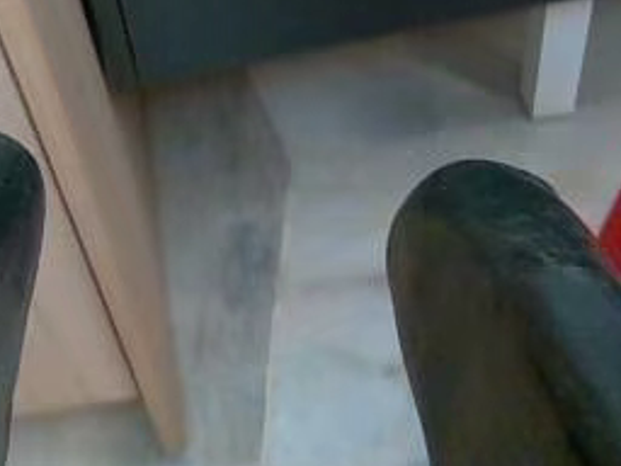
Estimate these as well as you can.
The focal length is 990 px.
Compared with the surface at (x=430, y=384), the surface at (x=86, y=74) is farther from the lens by 18.6 inches.
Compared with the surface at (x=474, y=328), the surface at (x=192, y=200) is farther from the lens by 32.0 inches.
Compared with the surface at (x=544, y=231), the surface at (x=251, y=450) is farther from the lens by 26.1 inches.
